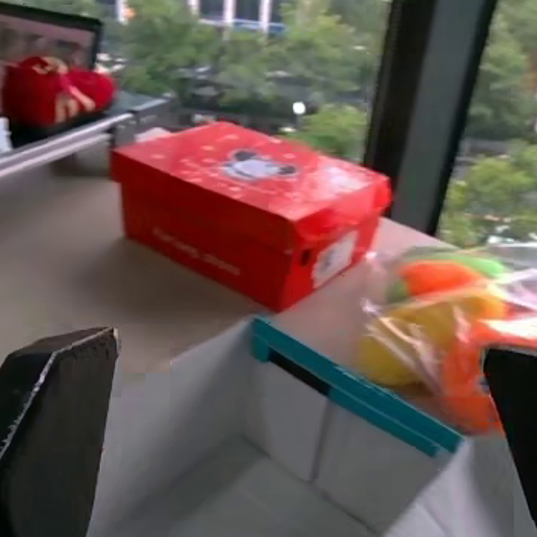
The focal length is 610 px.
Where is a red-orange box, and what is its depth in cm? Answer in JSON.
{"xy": [246, 209], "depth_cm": 48.5}
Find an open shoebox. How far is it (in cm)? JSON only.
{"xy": [284, 464], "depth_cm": 33.8}
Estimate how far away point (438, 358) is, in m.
0.388
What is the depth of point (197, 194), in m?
0.514
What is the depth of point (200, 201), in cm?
51.7
